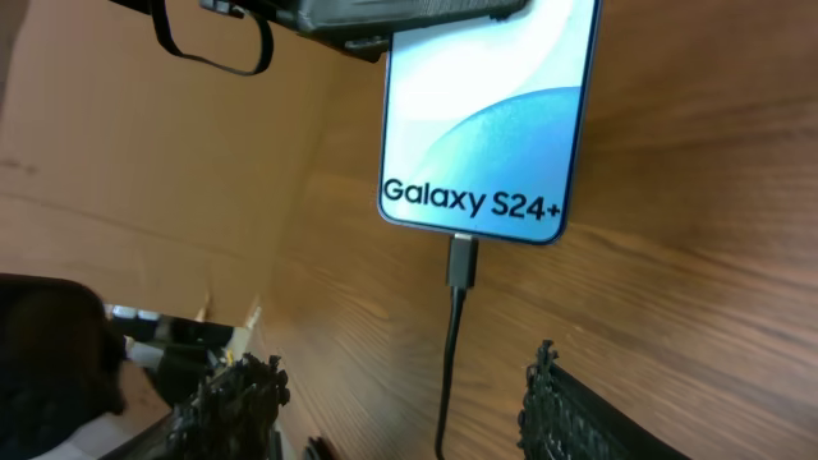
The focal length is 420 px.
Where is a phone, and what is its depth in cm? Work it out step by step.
Location: (487, 76)
Edge pixels: (386, 97), (581, 124)
Size in the image = sqrt((581 - 386)^2 + (124 - 97)^2) = 197 px
Physical size ≈ 7.3 cm
Distance = focal length * physical size / size in the image = 420 * 7.3 / 197 = 15.6 cm
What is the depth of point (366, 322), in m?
0.572
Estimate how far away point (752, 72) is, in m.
0.292
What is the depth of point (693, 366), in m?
0.268
